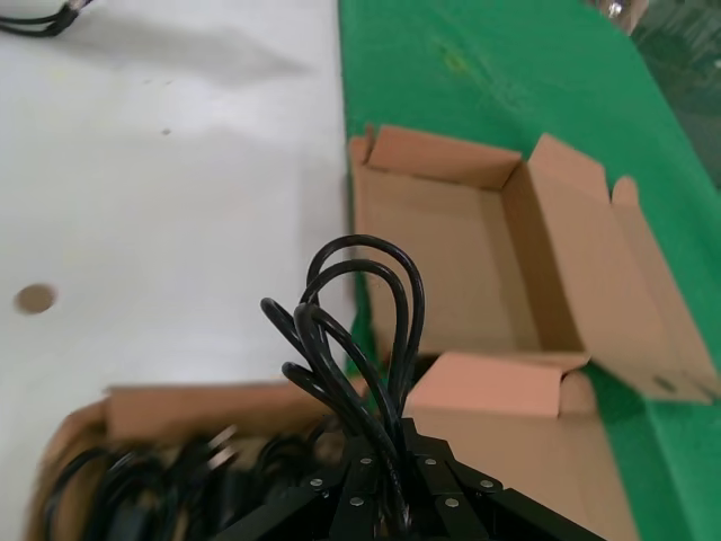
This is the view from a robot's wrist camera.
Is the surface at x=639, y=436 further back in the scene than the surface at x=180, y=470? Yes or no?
yes

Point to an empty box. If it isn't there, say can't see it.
x=451, y=259

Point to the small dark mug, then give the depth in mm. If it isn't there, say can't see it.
can't see it

